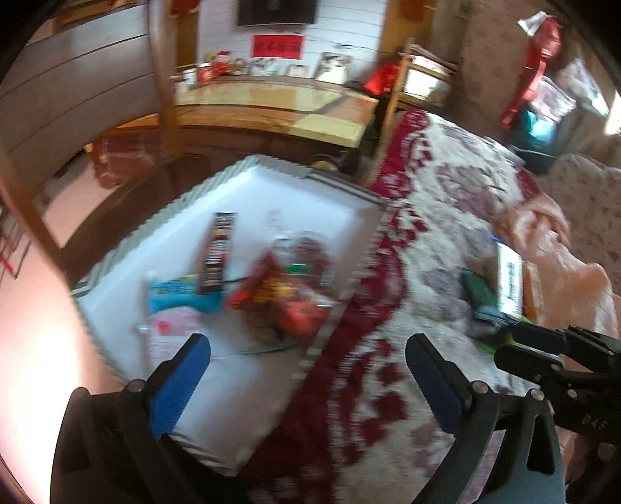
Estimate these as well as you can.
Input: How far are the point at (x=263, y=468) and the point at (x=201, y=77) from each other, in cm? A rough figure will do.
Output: 173 cm
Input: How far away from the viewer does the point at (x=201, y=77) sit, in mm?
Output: 1023 mm
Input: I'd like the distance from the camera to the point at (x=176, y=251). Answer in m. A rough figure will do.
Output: 0.24 m
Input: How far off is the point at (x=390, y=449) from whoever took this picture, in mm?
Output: 148 mm
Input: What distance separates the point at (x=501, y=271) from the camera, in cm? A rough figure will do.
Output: 25 cm
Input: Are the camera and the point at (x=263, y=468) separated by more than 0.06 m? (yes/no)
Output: yes
